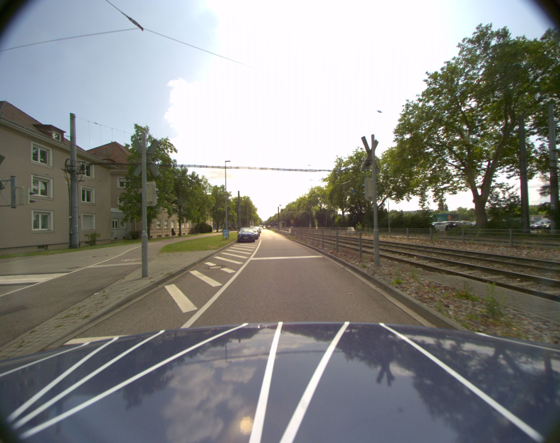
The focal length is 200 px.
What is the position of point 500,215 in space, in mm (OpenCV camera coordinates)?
(21924, -776, 19631)

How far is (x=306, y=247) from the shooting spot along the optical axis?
15.1 meters

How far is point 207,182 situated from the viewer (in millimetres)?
49551

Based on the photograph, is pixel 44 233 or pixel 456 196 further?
pixel 456 196

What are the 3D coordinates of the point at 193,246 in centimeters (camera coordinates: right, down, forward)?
(-705, 184, 1579)

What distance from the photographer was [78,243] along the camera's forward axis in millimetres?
16171

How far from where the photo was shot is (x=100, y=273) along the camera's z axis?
763 cm

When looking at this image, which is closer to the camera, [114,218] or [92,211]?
[92,211]

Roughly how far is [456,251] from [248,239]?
16.1m

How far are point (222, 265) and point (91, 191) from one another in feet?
80.7

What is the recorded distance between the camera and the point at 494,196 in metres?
19.7

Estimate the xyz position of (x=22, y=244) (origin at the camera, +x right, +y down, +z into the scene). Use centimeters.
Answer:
(-2094, 168, 1593)

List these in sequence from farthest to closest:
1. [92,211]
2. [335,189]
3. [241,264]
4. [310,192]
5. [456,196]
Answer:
[310,192] > [335,189] > [456,196] > [92,211] > [241,264]

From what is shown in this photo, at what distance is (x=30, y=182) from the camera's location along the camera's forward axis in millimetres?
16611

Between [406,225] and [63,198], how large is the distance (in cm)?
4364

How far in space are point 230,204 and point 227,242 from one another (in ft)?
158

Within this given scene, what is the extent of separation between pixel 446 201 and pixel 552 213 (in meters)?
10.1

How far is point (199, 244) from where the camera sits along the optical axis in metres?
17.4

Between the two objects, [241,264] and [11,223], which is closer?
[241,264]

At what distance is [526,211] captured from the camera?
59.6ft

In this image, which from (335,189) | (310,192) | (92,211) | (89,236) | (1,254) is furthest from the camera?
(310,192)

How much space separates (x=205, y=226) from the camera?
57.5 m

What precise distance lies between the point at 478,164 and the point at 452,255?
22.9 metres
